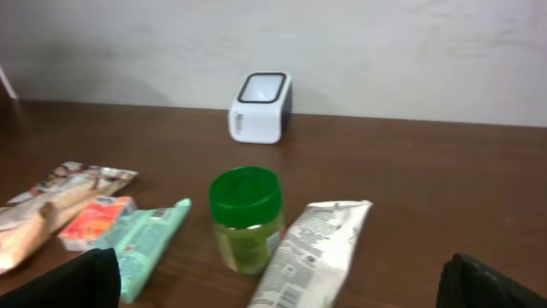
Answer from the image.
The image puts the surface at (485, 105) at a depth of 53.8 cm.
From the viewpoint of this photo, the surface at (379, 75) is 57.3 cm away.
The depth of the surface at (536, 301) is 6.6 cm.
The surface at (485, 105) and the surface at (81, 204) are 61.9 cm apart.
The surface at (18, 206) lies at roughly 44.5 cm from the camera.
From the viewpoint of this photo, the surface at (198, 158) is 53.6 cm away.
The depth of the surface at (221, 38) is 64.1 cm.
The surface at (81, 204) has a depth from the camera of 41.4 cm.
